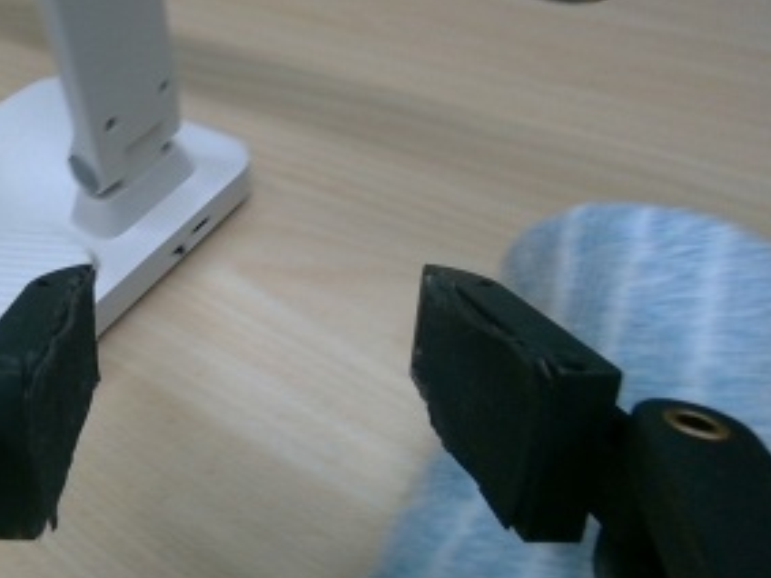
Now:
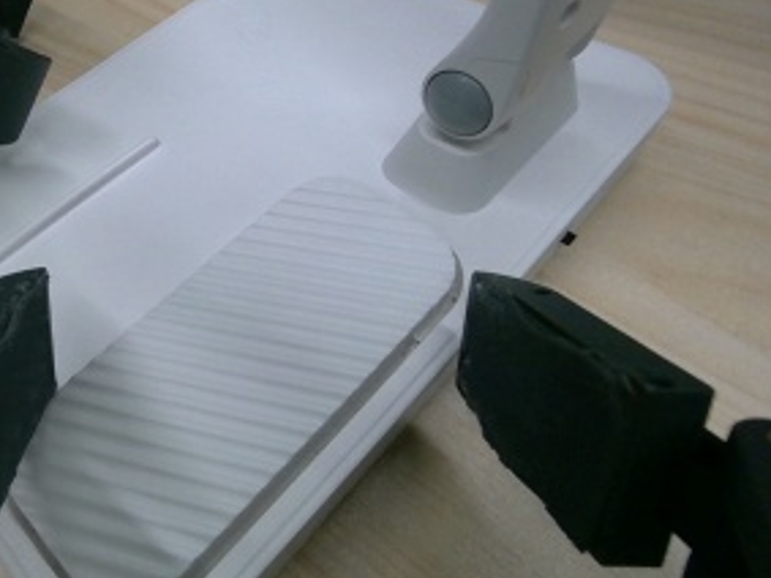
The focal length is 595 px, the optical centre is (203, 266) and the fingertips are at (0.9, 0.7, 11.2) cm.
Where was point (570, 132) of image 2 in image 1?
[185, 186]
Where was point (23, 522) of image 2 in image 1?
out of view
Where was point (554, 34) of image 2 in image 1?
[106, 136]
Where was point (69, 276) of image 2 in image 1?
out of view
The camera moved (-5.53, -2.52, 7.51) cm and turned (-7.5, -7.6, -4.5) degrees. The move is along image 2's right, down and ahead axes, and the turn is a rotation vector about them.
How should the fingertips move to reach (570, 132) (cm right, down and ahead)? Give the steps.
In image 1: (185, 186)
Lens distortion: small
Corrected for the turn = (185, 186) rotated by (7.5, 7.6, 4.5) degrees = (274, 106)
Disparity in x = 274 - 570 = -296 px
Pixels from centre = 274 - 203 = 71 px
Depth = (focal length * move right - pixels from centre * move ahead) / disparity = (595 * (-5.53) - 71 * 7.51) / (-296) = (-3290.35 - 533.21) / (-296) = -3823.56 / (-296) = 12.9 cm
Right of the camera = (x - centre x) * depth / focal length = (570 - 203) * 12.9 / 595 = 8.0 cm
Down from the camera = (y - centre y) * depth / focal length = (132 - 266) * 12.9 / 595 = -2.9 cm
From the fingertips = (right, down, depth) - fingertips = (8.0, -2.9, 12.9) - (0.9, 0.7, 11.2) = (7.1, -3.6, 1.7) cm
Between the fingers? no
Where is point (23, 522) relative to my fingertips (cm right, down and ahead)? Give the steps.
In image 1: out of view, so can't triangulate
Depth by eye ~ 9.3 cm
Right of the camera = (x - centre x) * depth / focal length = (23 - 203) * 9.3 / 595 = -2.8 cm
Down from the camera = (y - centre y) * depth / focal length = (522 - 266) * 9.3 / 595 = 4.0 cm
From the fingertips = (right, down, depth) - fingertips = (-2.8, 4.0, 9.3) - (0.9, 0.7, 11.2) = (-3.7, 3.3, -1.9) cm
Between the fingers? no
